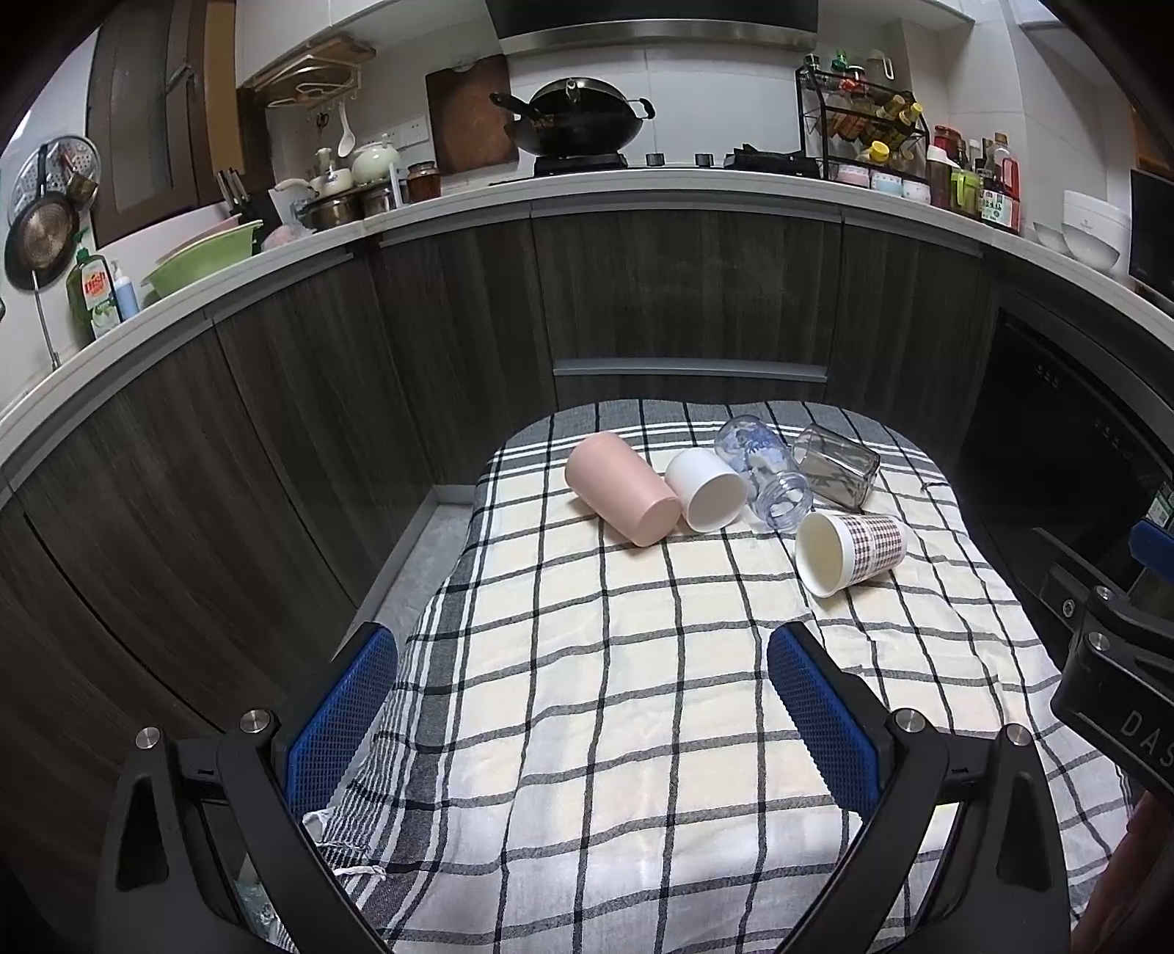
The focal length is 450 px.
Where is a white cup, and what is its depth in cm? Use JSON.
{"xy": [705, 490], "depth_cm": 40.0}
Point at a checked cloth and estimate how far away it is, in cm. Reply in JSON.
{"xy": [587, 734], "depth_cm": 28.2}
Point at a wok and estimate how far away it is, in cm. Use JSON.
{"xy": [579, 118], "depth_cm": 70.7}
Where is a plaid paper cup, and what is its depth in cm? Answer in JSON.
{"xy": [851, 550], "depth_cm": 31.4}
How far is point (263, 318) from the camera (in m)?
0.562
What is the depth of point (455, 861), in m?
0.203
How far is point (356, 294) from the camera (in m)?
0.801
